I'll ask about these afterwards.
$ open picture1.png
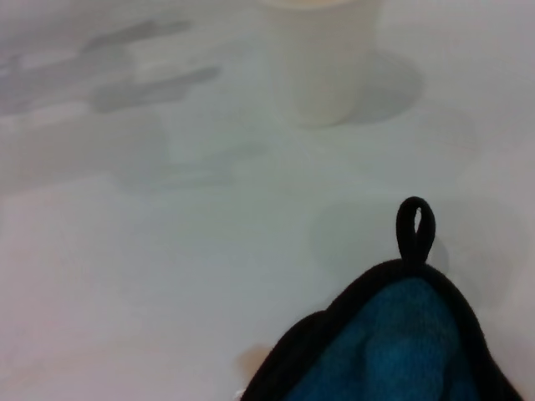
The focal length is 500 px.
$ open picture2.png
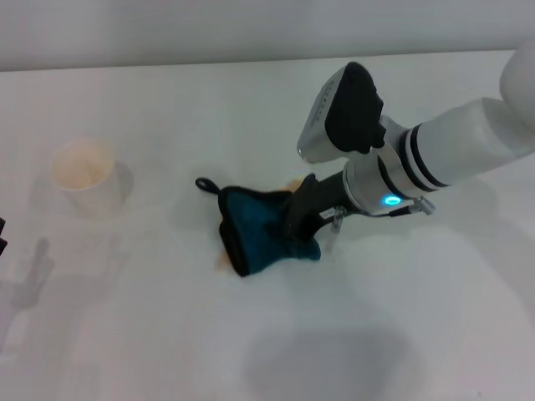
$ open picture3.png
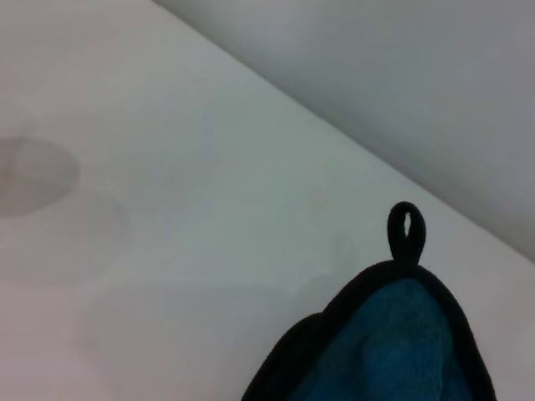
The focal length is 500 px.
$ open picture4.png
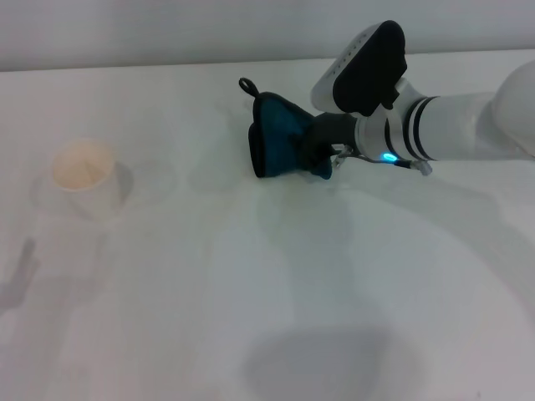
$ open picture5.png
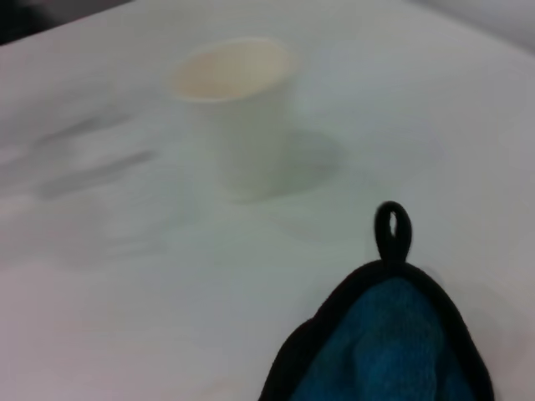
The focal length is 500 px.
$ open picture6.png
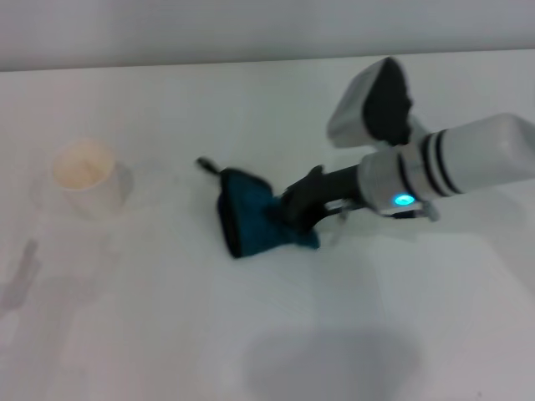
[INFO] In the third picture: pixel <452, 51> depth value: 0.34 meters
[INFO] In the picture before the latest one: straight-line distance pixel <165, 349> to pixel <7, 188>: 0.19 meters
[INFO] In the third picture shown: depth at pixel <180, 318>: 0.25 meters
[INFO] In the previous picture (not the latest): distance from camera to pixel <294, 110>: 0.38 meters
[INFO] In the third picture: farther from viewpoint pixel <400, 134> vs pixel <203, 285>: Pixel <400, 134>
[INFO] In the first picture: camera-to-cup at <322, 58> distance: 0.26 meters
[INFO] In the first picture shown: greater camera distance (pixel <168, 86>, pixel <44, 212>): Pixel <168, 86>
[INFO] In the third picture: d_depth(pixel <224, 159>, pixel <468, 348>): 0.06 meters
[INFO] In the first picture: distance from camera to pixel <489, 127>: 0.29 meters
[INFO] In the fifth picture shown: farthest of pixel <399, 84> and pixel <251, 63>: Pixel <399, 84>
